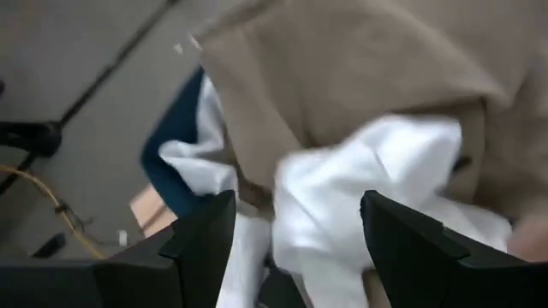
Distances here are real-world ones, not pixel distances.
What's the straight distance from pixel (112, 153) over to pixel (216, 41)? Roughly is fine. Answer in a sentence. From pixel (112, 153) to pixel (216, 41) it is 67 in.
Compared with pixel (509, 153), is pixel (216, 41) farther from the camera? no
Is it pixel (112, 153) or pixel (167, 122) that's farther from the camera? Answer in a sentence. Of pixel (112, 153) and pixel (167, 122), the camera is farther from pixel (112, 153).
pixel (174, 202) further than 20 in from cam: no
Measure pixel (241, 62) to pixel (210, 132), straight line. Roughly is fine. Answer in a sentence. As the crow flies, pixel (241, 62) to pixel (210, 132) is 4 in.
